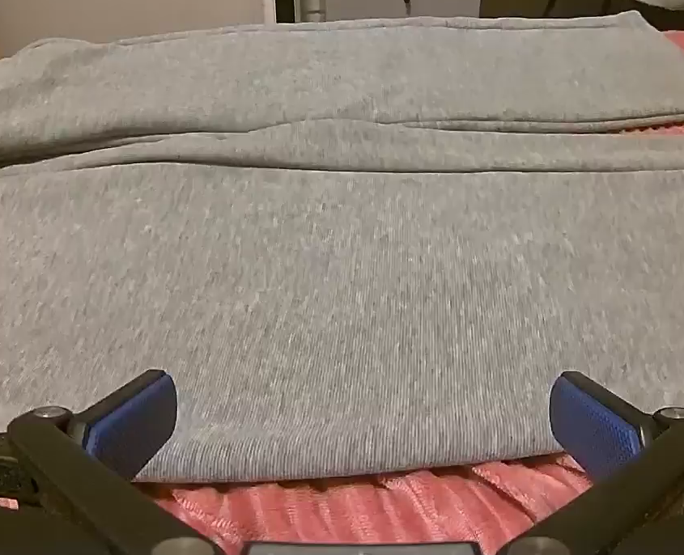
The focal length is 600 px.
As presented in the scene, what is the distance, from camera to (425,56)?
55.2 centimetres

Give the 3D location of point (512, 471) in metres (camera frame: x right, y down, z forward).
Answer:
(0.074, 0.086, 0.249)

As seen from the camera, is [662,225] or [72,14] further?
[72,14]

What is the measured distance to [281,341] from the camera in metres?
0.311

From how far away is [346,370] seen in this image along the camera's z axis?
11.60 inches

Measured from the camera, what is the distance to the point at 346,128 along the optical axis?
0.434 m

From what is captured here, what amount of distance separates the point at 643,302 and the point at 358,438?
178mm

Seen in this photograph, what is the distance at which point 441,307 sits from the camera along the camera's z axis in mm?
320

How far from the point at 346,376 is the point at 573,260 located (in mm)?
155

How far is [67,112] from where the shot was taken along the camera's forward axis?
0.458 m

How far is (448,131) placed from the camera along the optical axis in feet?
1.505

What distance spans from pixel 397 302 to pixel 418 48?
13.56 inches

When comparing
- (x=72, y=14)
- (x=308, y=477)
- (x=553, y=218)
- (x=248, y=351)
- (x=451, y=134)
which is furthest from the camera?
(x=72, y=14)

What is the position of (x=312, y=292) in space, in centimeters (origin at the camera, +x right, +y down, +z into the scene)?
(-1.7, 0.8, 33.7)

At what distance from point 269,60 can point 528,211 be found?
0.303 meters

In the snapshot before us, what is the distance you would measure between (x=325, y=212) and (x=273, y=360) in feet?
0.394

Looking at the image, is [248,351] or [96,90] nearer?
[248,351]

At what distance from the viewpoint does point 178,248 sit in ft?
1.219

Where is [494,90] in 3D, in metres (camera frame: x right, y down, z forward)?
(0.131, -0.161, 0.491)

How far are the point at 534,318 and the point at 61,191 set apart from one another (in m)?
0.339

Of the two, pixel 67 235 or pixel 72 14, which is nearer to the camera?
pixel 67 235

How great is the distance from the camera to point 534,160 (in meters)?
0.419

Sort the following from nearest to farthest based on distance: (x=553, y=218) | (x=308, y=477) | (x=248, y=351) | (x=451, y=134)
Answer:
(x=308, y=477) < (x=248, y=351) < (x=553, y=218) < (x=451, y=134)
